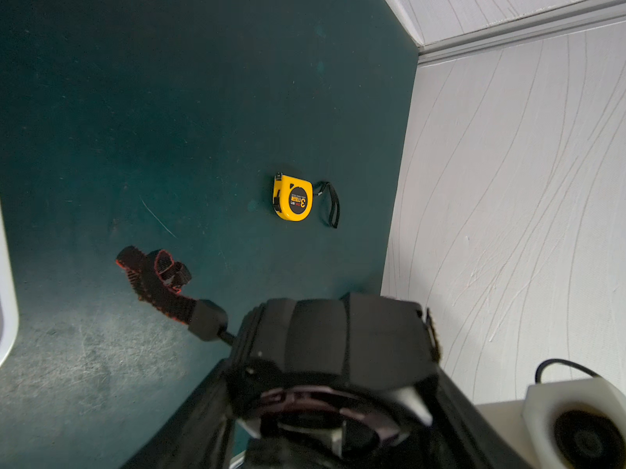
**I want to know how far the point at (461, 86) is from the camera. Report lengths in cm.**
Around 51.1 centimetres.

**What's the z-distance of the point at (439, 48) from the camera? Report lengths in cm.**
Around 52.4 centimetres.

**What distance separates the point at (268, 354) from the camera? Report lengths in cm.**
Around 7.0 centimetres.

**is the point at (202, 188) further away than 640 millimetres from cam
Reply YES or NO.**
NO.

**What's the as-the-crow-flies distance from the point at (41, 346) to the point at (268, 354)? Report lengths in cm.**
Around 25.9 centimetres.

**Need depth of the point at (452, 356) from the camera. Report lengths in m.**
Around 0.531 metres.

